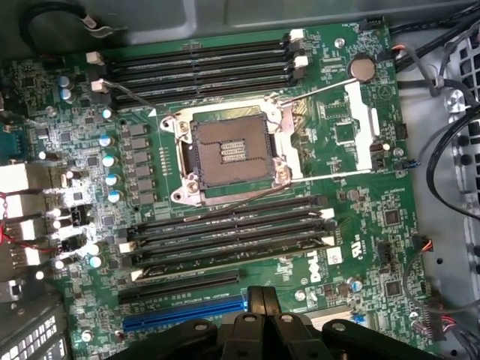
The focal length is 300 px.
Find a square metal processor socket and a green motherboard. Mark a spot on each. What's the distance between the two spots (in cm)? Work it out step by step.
Square metal processor socket: at (232, 149), depth ~ 23.1 cm
Green motherboard: at (193, 155), depth ~ 23.0 cm
Gap in the image plane ~ 3.1 cm
Depth gap = 23.1 - 23.0 = 0.1 cm
Distance = sqrt(gap in the image plane**2 + depth gap**2) = sqrt(3.1**2 + 0.1**2) = 3.1 cm
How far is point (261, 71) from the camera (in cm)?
23.2
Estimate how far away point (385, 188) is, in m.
0.24
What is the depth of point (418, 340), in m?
0.25
